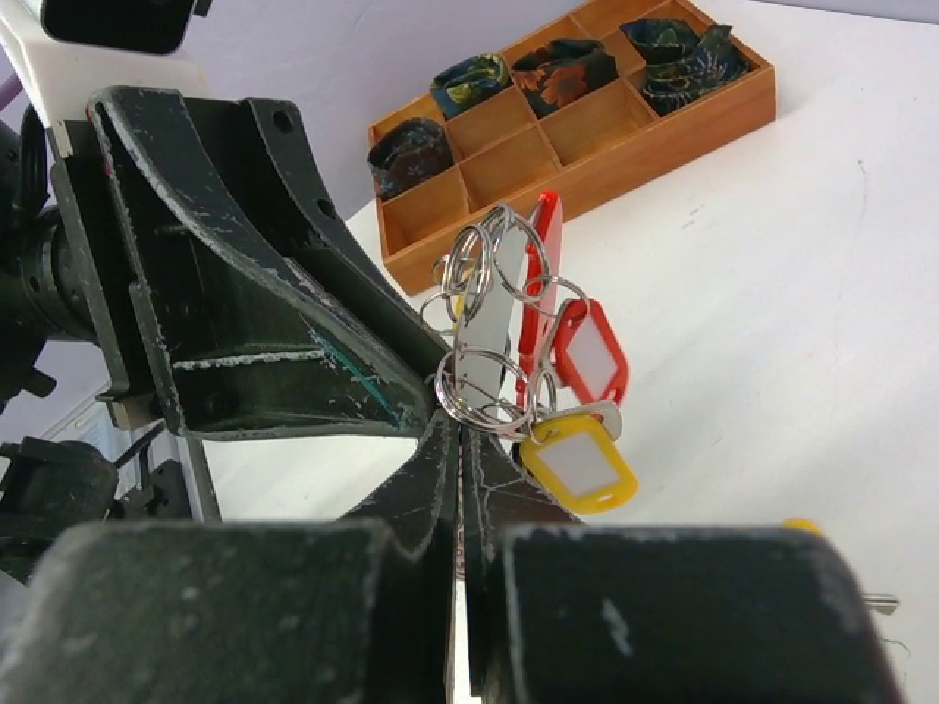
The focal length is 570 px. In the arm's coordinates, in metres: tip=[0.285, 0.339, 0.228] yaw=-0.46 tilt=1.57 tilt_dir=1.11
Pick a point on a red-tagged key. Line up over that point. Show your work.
Red-tagged key: pixel (549, 219)
Spot straight below the gripper: (462, 418)
Gap right in the picture ≈ 0.032 m
Gap up in the picture ≈ 0.050 m
Picture right, in the arm's axes = (cos(yaw), sin(yaw)) = (cos(-0.46), sin(-0.46)) = (0.896, -0.444)
Picture up, in the arm's axes = (-sin(yaw), cos(yaw)) = (0.444, 0.896)
Move = gap right · picture right + gap up · picture up = 0.032 · (0.896, -0.444) + 0.050 · (0.444, 0.896) = (0.051, 0.031) m
New position = tip + move = (0.285, 0.339) + (0.051, 0.031) = (0.336, 0.370) m
Length of the move = √(0.051² + 0.031²) = 0.060 m
Lined up before moving (within 0.02 m)? 0.060 ≥ 0.02, so no
